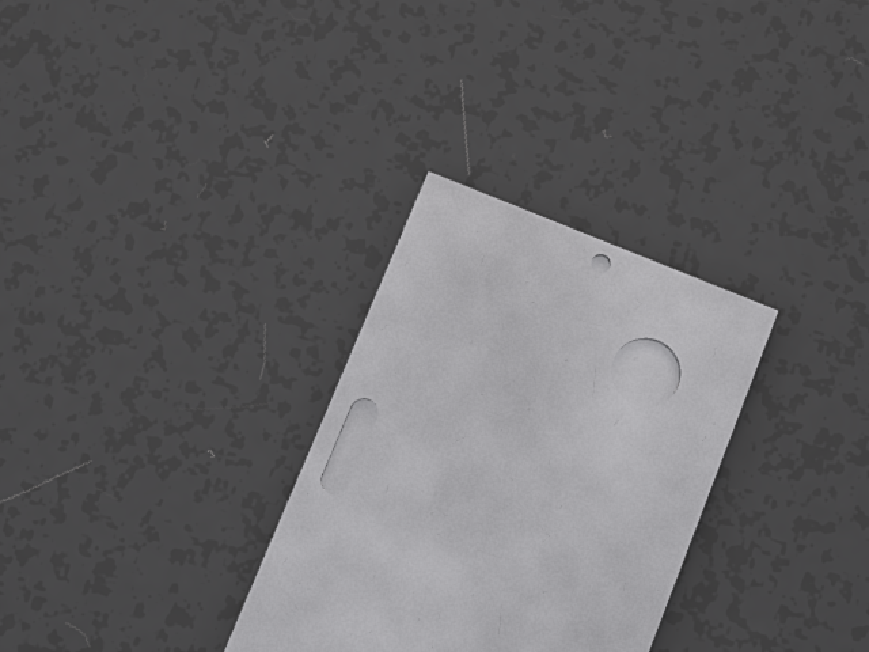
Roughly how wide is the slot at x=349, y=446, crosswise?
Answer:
roughly 0.010 m
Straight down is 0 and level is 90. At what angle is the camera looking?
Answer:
roughly 9°
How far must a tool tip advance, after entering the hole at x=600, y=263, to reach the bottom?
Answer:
roughly 0.003 m
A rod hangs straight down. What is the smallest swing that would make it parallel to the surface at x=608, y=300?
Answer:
roughly 90°
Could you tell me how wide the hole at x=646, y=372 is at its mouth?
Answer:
roughly 0.025 m
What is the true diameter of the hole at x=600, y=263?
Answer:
roughly 0.007 m
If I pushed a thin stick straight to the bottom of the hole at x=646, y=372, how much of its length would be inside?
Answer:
roughly 0.004 m
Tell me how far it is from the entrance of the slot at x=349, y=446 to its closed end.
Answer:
roughly 0.004 m
